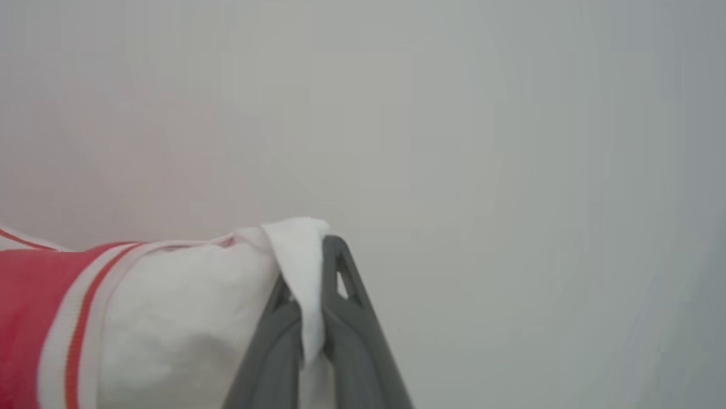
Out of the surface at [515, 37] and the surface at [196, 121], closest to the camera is the surface at [196, 121].
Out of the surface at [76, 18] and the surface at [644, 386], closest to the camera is the surface at [76, 18].
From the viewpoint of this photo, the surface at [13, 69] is 26cm away.
